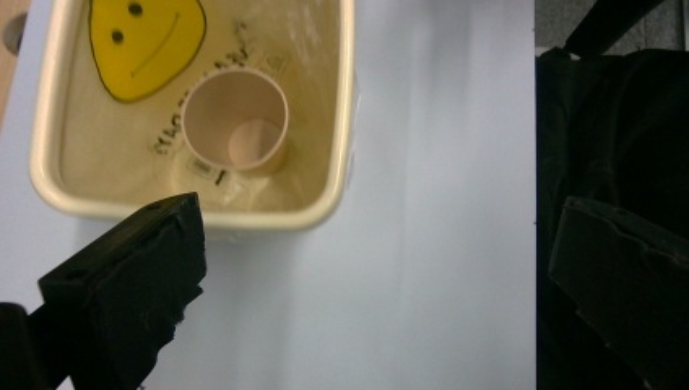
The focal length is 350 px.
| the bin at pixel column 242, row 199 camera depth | 12.4 inches |
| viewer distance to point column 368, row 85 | 13.6 inches |
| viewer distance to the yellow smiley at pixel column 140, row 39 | 9.2 inches |
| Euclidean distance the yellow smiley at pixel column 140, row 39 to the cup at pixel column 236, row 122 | 3.8 inches |
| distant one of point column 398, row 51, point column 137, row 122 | point column 398, row 51 |
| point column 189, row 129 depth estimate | 9.8 inches |
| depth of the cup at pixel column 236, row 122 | 12.2 inches |
